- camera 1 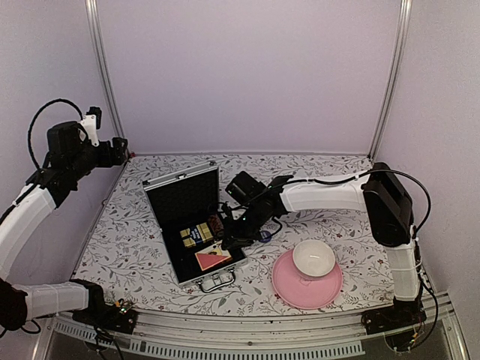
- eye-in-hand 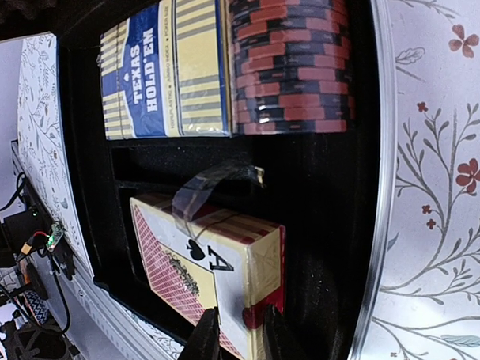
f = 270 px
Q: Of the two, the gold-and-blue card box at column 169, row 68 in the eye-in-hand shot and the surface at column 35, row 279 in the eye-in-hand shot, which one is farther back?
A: the surface at column 35, row 279 in the eye-in-hand shot
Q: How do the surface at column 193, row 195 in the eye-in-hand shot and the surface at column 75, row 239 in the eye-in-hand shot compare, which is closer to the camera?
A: the surface at column 193, row 195 in the eye-in-hand shot
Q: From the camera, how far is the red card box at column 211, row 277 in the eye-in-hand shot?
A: 10 cm
